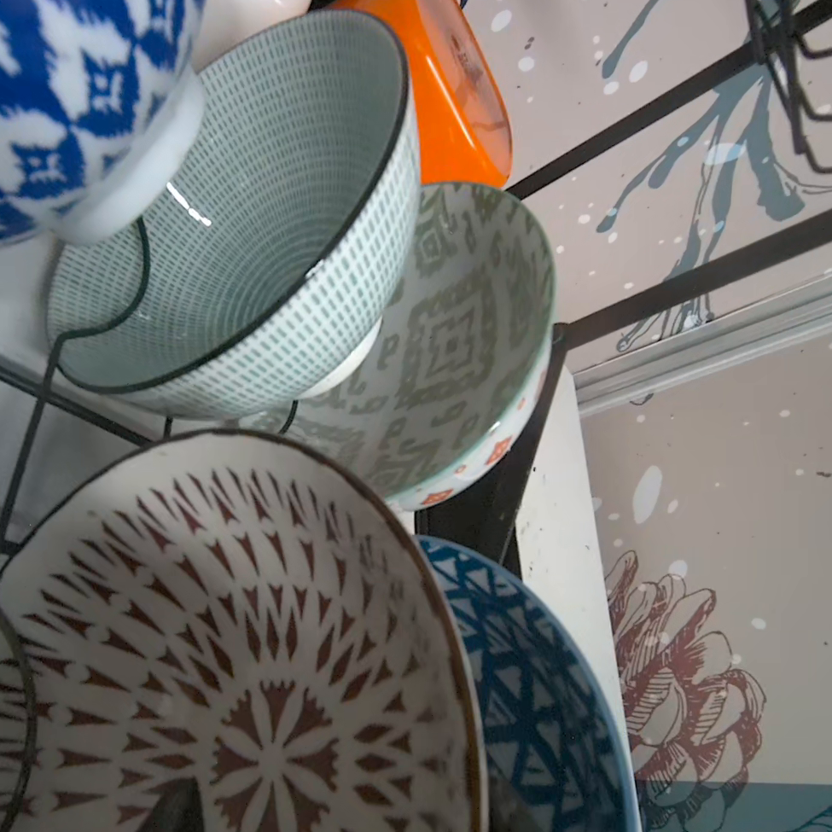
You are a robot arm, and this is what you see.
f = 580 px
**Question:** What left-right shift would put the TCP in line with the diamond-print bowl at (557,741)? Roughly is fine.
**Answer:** Roughly 0.05 m right for the diamond-print bowl at (557,741).

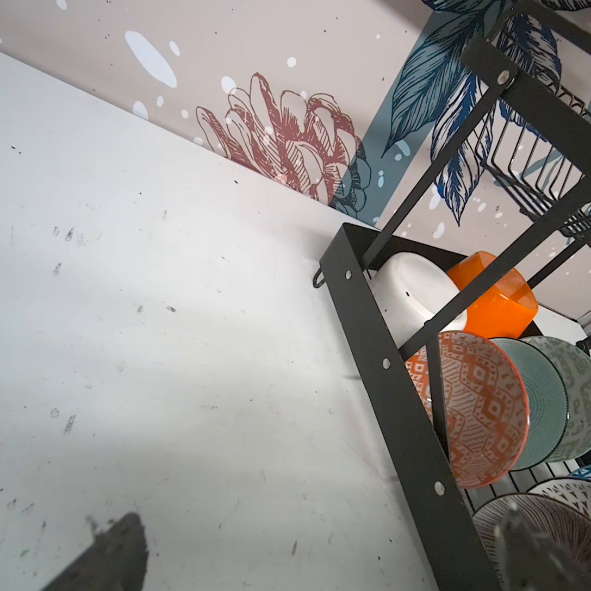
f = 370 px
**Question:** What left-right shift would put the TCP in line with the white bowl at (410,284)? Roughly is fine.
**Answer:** Roughly 0.09 m right for the white bowl at (410,284).

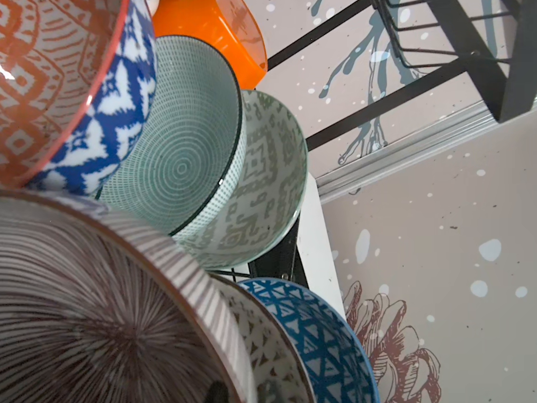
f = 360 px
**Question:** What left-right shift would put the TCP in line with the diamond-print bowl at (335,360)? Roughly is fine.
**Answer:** Roughly 0.05 m right for the diamond-print bowl at (335,360).

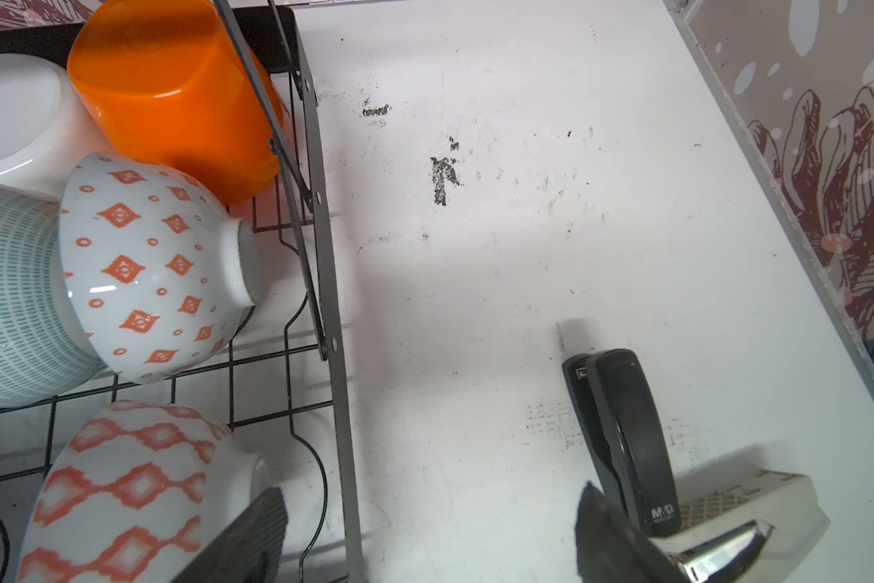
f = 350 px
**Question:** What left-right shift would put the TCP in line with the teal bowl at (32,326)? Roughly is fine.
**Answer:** Roughly 0.19 m left for the teal bowl at (32,326).

